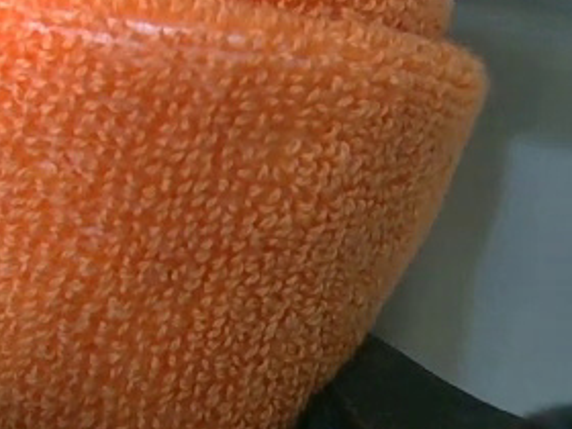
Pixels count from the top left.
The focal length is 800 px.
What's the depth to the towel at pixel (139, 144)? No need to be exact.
~7 cm
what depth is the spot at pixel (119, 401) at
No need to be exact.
~8 cm
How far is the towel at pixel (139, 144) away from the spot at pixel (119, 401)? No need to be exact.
~3 cm
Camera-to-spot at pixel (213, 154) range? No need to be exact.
~7 cm
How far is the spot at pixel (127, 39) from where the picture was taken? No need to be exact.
~6 cm
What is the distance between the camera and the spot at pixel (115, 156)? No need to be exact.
~7 cm
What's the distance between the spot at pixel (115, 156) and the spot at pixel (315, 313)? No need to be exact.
~3 cm
